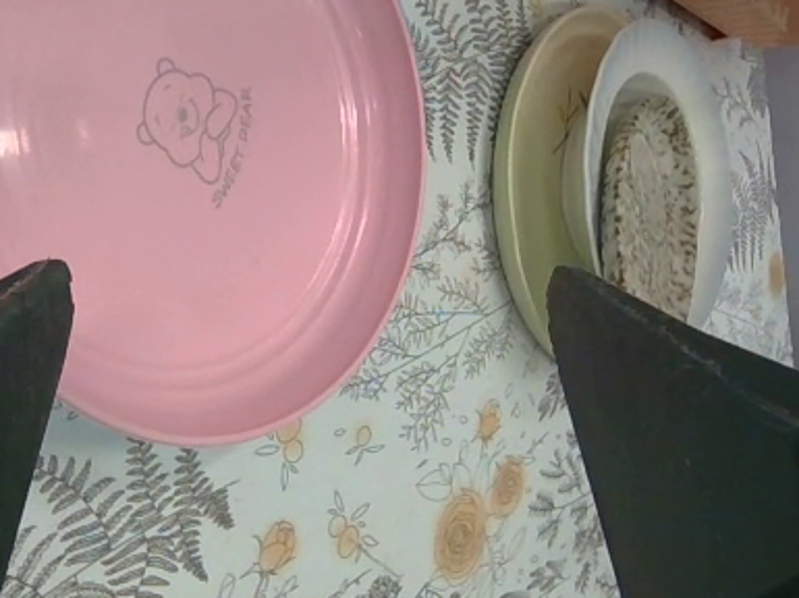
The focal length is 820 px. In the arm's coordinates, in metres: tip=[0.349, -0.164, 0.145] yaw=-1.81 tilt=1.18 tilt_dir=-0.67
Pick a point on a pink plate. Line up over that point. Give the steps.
Pink plate: at (167, 94)
Spot straight below the gripper: (8, 280)
Error right in the picture ≈ 0.041 m
Error up in the picture ≈ 0.059 m
Picture right, in the arm's axes = (cos(yaw), sin(yaw)) = (cos(-1.81), sin(-1.81)) = (-0.237, -0.972)
Picture up, in the arm's axes = (-sin(yaw), cos(yaw)) = (0.972, -0.237)
Move = error right × picture right + error up × picture up = 0.041 × (-0.237, -0.972) + 0.059 × (0.972, -0.237) = (0.048, -0.054) m
New position = tip + move = (0.349, -0.164) + (0.048, -0.054) = (0.397, -0.218) m
Distance to move = √(0.048² + (-0.054)²) = 0.072 m
Lined up already (within 0.02 m)? 0.072 ≥ 0.02, so no
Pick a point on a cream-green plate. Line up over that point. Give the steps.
Cream-green plate: at (530, 177)
Spot straight below the gripper: (8, 280)
Error right in the picture ≈ 0.266 m
Error up in the picture ≈ 0.054 m
Picture right, in the arm's axes = (cos(yaw), sin(yaw)) = (cos(-1.81), sin(-1.81)) = (-0.237, -0.972)
Picture up, in the arm's axes = (-sin(yaw), cos(yaw)) = (0.972, -0.237)
Move = error right × picture right + error up × picture up = 0.266 × (-0.237, -0.972) + 0.054 × (0.972, -0.237) = (-0.011, -0.271) m
New position = tip + move = (0.349, -0.164) + (-0.011, -0.271) = (0.338, -0.435) m
Distance to move = √((-0.011)² + (-0.271)²) = 0.271 m
Lined up already (within 0.02 m)? 0.271 ≥ 0.02, so no
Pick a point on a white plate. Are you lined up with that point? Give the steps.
White plate: at (669, 63)
Spot straight below the gripper: (8, 280)
Error right in the picture ≈ 0.360 m
Error up in the picture ≈ 0.126 m
Picture right, in the arm's axes = (cos(yaw), sin(yaw)) = (cos(-1.81), sin(-1.81)) = (-0.237, -0.972)
Picture up, in the arm's axes = (-sin(yaw), cos(yaw)) = (0.972, -0.237)
Move = error right × picture right + error up × picture up = 0.360 × (-0.237, -0.972) + 0.126 × (0.972, -0.237) = (0.037, -0.380) m
New position = tip + move = (0.349, -0.164) + (0.037, -0.380) = (0.386, -0.544) m
Distance to move = √(0.037² + (-0.380)²) = 0.382 m
Lined up (within 0.02 m)? 0.382 ≥ 0.02, so no
